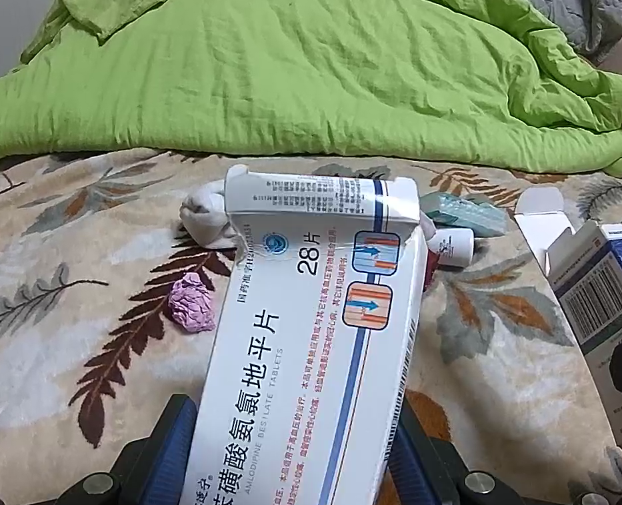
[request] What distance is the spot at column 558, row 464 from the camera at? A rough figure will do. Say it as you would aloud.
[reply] sixteen centimetres
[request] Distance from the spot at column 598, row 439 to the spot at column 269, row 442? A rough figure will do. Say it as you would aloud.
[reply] nineteen centimetres
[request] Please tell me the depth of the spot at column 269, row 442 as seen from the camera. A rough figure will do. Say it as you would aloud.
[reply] nine centimetres
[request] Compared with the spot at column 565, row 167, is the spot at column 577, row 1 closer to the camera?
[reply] no
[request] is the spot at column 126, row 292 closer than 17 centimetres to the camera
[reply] no
